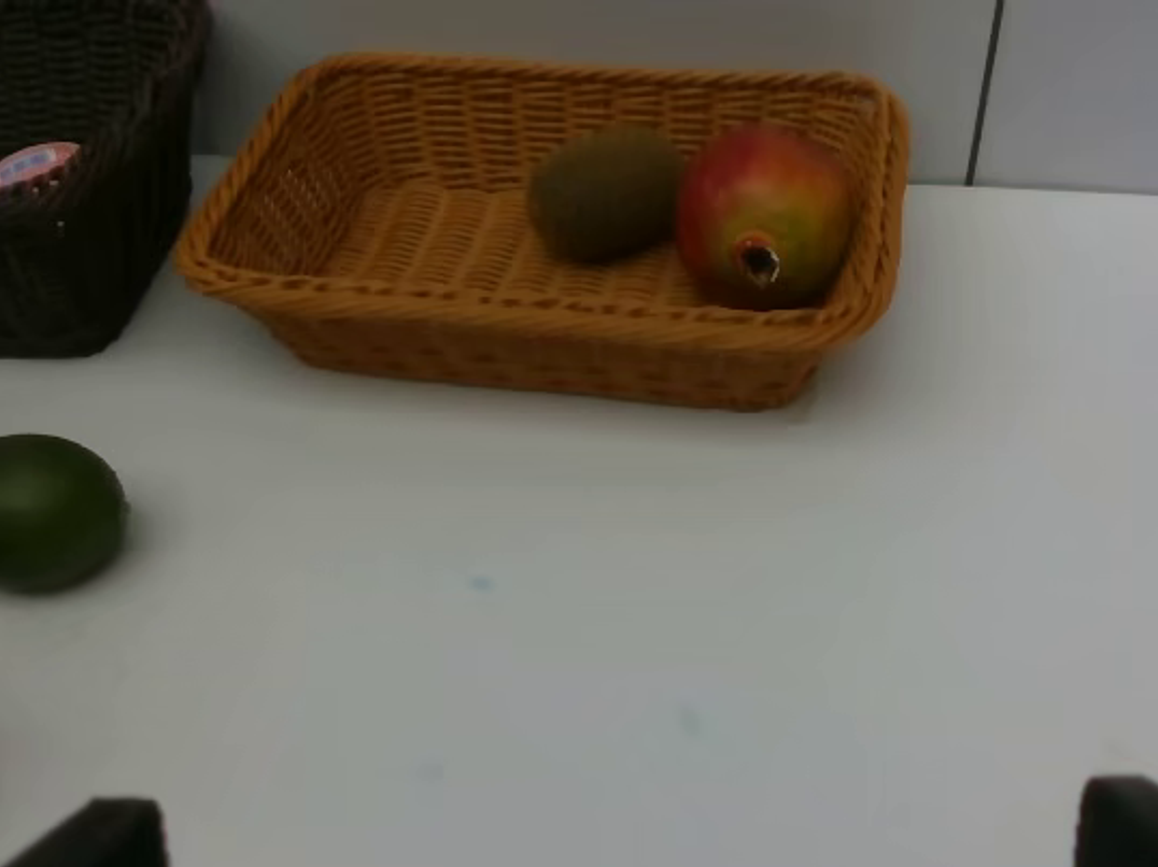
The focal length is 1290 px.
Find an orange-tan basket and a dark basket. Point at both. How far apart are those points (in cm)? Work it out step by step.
Orange-tan basket: at (537, 356), depth ≈ 54.6 cm
Dark basket: at (22, 235), depth ≈ 54.4 cm
Difference across the image ≈ 21.9 cm
Depth difference = 54.6 − 54.4 = 0.2 cm
Distance = √(difference across the image² + depth difference²) = √(21.9² + 0.2²) = 21.9 cm
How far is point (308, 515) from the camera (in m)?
0.54
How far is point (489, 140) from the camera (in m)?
0.67
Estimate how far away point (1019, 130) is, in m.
0.65
